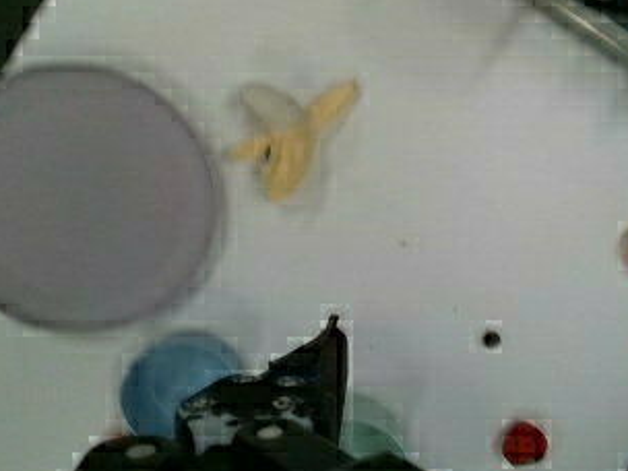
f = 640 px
The distance of the spot at pixel (x=579, y=120) from the bench @ (x=459, y=166) is about 93 mm.
Relative to the camera, the bench @ (x=459, y=166) sits at a depth of 454 mm.
As far as I can tell, the spot at pixel (x=579, y=120) is 447 mm from the camera.
Looking through the camera, the spot at pixel (x=523, y=374) is about 454 mm away.
Looking through the camera, the spot at pixel (x=420, y=358) is about 459 mm away.
